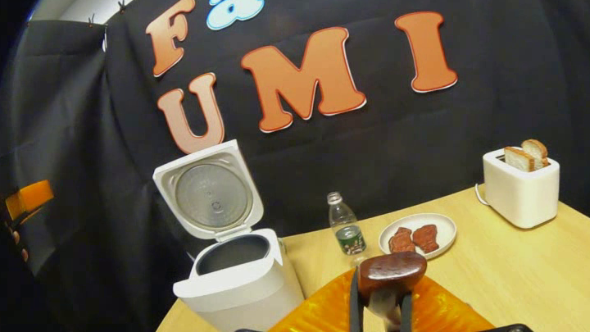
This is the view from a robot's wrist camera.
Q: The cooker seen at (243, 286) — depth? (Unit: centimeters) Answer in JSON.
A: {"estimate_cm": 38.2}
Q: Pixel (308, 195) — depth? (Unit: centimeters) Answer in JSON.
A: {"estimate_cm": 91.0}
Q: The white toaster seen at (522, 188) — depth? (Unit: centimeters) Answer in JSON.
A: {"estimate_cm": 38.2}
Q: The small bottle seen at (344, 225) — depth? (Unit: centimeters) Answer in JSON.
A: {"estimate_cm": 55.4}
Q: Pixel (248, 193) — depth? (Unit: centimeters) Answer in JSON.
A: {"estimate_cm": 63.6}
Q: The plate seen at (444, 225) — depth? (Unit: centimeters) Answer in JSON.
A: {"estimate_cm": 57.9}
